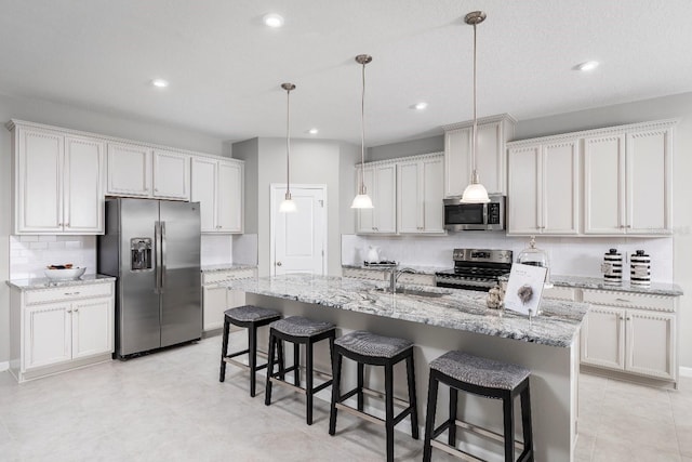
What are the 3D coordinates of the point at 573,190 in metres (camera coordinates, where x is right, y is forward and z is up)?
(2.40, 3.98, 0.42)

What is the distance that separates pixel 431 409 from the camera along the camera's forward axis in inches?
80.8

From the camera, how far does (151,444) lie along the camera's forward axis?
2500 mm

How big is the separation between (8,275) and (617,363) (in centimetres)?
595

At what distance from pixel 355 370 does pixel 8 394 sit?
2997mm

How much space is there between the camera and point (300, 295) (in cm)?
273

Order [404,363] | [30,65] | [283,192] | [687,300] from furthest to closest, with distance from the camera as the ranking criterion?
1. [283,192]
2. [687,300]
3. [30,65]
4. [404,363]

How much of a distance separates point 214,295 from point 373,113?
305cm

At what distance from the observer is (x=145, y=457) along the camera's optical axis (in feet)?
7.75

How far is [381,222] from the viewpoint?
5.55 metres

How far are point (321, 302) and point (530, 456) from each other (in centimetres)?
144

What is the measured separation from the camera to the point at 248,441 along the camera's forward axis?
2.53m

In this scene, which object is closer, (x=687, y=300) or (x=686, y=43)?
(x=686, y=43)

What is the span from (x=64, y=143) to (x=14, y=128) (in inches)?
15.6

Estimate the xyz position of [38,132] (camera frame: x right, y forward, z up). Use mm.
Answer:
(-3014, 3705, 964)

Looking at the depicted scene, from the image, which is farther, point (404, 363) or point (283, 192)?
point (283, 192)

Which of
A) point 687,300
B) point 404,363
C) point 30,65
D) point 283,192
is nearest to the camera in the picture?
point 404,363

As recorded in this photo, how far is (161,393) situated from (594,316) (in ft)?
13.2

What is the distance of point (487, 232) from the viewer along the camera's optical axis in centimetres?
480

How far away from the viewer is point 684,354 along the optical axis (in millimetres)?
3609

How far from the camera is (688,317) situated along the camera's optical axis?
11.8 ft

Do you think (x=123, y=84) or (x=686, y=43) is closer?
(x=686, y=43)

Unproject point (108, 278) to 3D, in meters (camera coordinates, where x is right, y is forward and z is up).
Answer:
(-2.51, 3.99, -0.50)
